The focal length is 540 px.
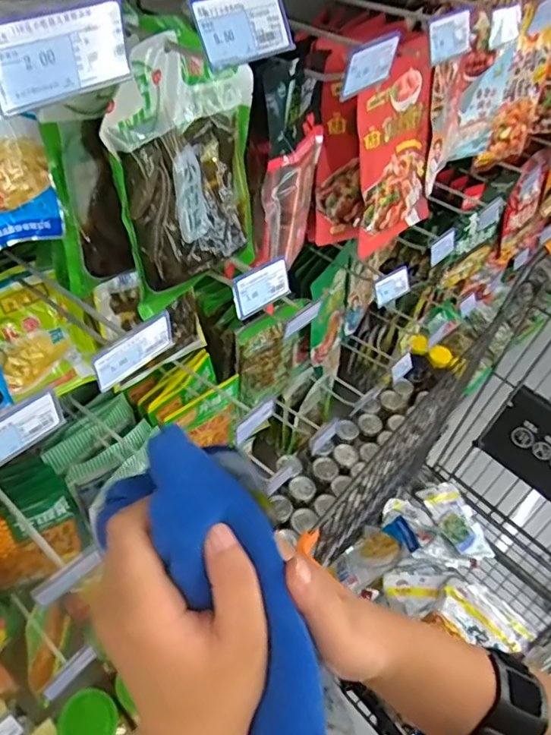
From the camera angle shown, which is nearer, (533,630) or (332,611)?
(332,611)

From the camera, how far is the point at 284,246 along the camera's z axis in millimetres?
650

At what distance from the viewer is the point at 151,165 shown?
46.4cm

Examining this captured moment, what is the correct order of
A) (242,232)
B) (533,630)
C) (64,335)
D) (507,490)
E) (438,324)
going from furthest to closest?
(438,324)
(507,490)
(533,630)
(64,335)
(242,232)

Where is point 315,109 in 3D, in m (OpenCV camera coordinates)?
(0.046, -0.296, 0.623)

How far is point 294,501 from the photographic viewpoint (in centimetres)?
129.6

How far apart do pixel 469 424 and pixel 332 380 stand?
328 mm

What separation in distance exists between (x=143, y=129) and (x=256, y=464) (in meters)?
0.701

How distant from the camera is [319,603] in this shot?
0.803 ft

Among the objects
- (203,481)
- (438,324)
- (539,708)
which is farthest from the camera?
(438,324)

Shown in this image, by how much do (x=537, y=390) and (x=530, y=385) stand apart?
16mm

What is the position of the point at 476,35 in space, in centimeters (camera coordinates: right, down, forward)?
(27.7, -45.9, 74.9)

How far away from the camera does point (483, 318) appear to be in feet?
6.167

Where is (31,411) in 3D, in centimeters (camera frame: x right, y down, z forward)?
(-18.6, 3.4, 41.4)

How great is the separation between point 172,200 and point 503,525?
963mm

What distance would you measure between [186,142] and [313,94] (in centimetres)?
20.4

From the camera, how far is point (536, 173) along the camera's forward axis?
1.266 metres

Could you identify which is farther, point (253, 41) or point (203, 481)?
point (253, 41)

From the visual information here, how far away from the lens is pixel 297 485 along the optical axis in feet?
4.295

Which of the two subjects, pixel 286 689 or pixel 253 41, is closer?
pixel 286 689

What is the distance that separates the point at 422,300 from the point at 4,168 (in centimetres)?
127.4

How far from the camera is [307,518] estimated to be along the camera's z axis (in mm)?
1274

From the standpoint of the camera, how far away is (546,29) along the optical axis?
0.907m
